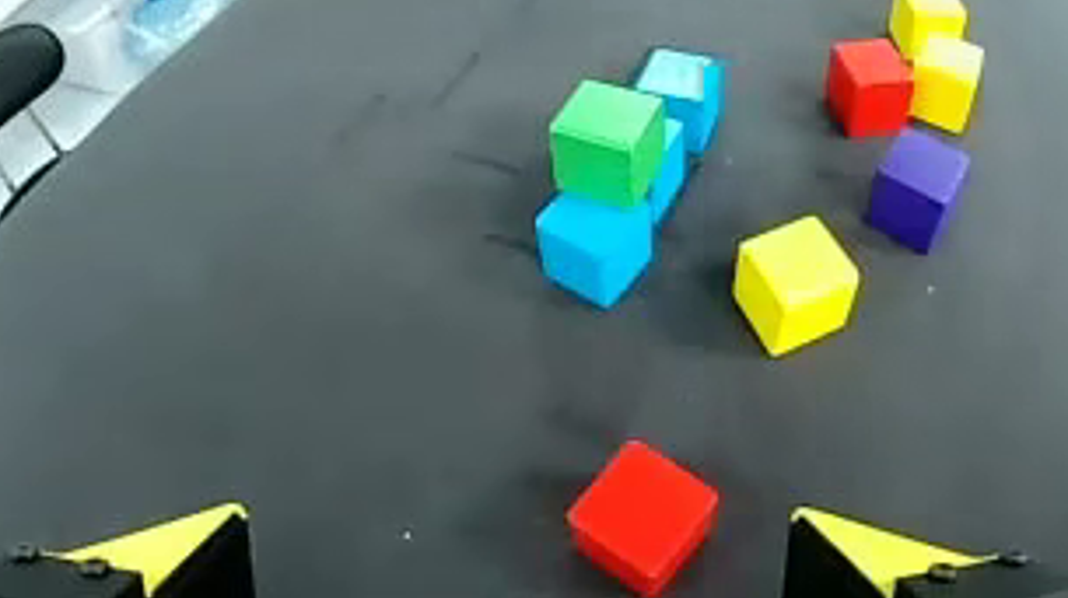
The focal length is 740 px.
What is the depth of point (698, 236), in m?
0.278
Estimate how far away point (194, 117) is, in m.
0.391
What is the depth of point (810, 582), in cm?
9.1
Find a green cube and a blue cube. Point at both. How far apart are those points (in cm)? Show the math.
Green cube: pixel (607, 131), depth ≈ 23.6 cm
Blue cube: pixel (593, 243), depth ≈ 24.5 cm
Difference across the image ≈ 3.7 cm
Depth difference = 24.5 - 23.6 = 0.9 cm
Total distance = √(difference across the image² + depth difference²) = √(3.7² + 0.9²) = 3.8 cm
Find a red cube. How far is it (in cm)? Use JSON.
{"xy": [639, 522], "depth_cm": 18.4}
